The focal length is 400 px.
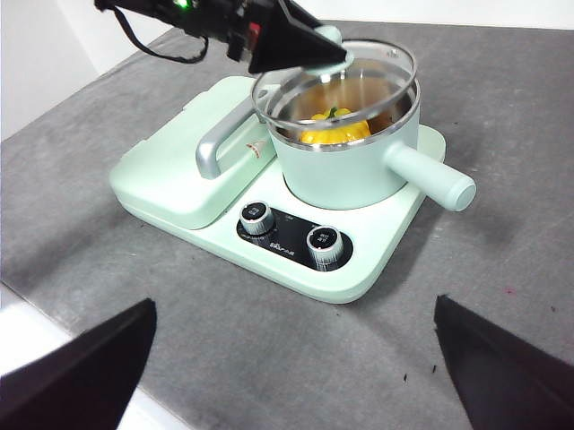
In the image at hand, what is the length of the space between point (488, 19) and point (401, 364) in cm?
65.5

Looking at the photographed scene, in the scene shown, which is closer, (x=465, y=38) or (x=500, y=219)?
(x=500, y=219)

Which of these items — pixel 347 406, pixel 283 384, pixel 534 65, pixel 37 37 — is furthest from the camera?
pixel 37 37

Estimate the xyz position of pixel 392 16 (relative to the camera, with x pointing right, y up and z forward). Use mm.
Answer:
(197, 397, 817)

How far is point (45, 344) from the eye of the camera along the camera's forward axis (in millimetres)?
451

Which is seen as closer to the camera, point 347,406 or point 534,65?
point 347,406

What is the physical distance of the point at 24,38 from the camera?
1.309 meters

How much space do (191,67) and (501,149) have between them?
2.100 ft

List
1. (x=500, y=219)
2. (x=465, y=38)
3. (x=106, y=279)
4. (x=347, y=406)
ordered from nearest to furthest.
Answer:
(x=347, y=406) → (x=500, y=219) → (x=106, y=279) → (x=465, y=38)

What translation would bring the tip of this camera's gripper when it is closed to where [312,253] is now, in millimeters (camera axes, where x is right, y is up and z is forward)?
(16, -7, 255)

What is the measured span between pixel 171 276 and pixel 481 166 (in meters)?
0.399

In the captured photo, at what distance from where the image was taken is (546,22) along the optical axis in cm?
67.7

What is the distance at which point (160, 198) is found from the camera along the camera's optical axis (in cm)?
44.8

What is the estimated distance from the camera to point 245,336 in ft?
1.336

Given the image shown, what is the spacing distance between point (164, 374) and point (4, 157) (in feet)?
2.011

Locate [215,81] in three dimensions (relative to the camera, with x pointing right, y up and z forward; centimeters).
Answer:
(-15.5, 26.3, 80.1)

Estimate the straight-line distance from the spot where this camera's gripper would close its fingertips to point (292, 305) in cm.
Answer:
30.5

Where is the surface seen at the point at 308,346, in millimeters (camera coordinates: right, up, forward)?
(14, -127, 387)

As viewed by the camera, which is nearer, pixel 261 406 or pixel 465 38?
pixel 261 406

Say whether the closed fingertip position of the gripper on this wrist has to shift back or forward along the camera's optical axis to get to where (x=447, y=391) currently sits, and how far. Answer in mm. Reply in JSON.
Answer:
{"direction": "forward", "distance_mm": 213}

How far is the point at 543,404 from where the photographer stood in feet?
0.248

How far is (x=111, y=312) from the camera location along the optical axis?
1.519 ft

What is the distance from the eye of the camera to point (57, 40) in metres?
1.391

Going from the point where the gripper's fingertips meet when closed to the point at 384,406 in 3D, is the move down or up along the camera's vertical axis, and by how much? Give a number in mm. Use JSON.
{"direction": "down", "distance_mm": 131}

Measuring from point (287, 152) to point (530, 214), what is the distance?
0.889 feet

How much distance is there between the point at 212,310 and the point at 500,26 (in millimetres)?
689

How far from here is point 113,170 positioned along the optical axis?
19.85 inches
